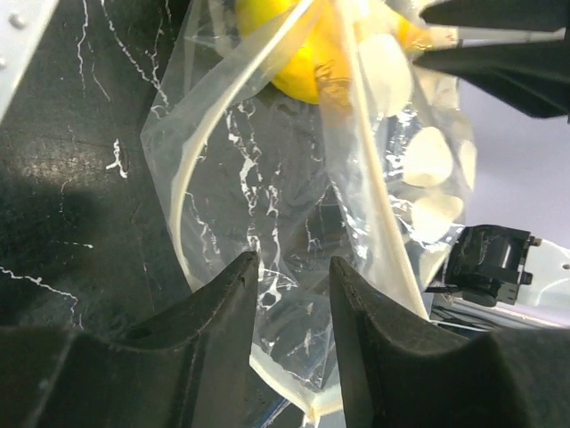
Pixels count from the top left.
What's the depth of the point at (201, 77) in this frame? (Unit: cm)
Estimated at 18.5 cm.

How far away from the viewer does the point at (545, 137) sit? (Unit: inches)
It's roughly 24.2 in from the lens.

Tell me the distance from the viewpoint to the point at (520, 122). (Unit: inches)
Roughly 24.7 in from the viewpoint.

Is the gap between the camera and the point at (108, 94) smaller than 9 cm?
No.

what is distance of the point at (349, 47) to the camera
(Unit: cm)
The depth is 13.4 cm.

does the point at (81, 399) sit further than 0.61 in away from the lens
Yes.

